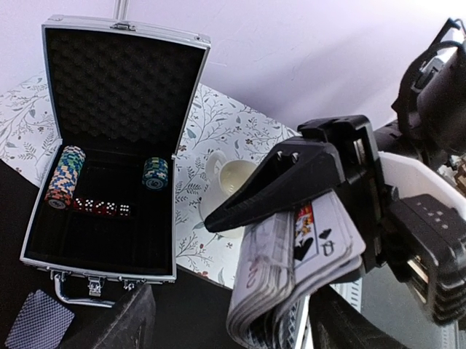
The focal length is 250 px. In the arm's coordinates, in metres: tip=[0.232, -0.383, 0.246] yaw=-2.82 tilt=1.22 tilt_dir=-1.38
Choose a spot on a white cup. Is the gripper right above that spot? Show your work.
White cup: pixel (227, 176)
Where the gripper would land: (231, 296)
Error right in the image ≈ 0.054 m
Error up in the image ≈ 0.225 m
Image right, in the arm's axes = (cos(yaw), sin(yaw)) = (cos(-2.82), sin(-2.82)) = (-0.949, -0.316)
Image up, in the arm's axes = (-sin(yaw), cos(yaw)) = (0.316, -0.949)
Move = error right × image right + error up × image up = 0.054 × (-0.949, -0.316) + 0.225 × (0.316, -0.949) = (0.020, -0.231) m
New position = tip + move = (0.232, -0.383) + (0.020, -0.231) = (0.252, -0.614) m
Length of the move = √(0.020² + (-0.231)²) = 0.232 m
Lined up (within 0.02 m)? 0.232 ≥ 0.02, so no
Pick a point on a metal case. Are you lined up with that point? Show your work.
Metal case: pixel (128, 29)
Where the gripper would land: (231, 296)
Error right in the image ≈ -0.122 m
Error up in the image ≈ 0.239 m
Image right, in the arm's axes = (cos(yaw), sin(yaw)) = (cos(-2.82), sin(-2.82)) = (-0.949, -0.316)
Image up, in the arm's axes = (-sin(yaw), cos(yaw)) = (0.316, -0.949)
Move = error right × image right + error up × image up = -0.122 × (-0.949, -0.316) + 0.239 × (0.316, -0.949) = (0.191, -0.188) m
New position = tip + move = (0.232, -0.383) + (0.191, -0.188) = (0.423, -0.571) m
Length of the move = √(0.191² + (-0.188)²) = 0.268 m
Lined up (within 0.02 m)? 0.268 ≥ 0.02, so no
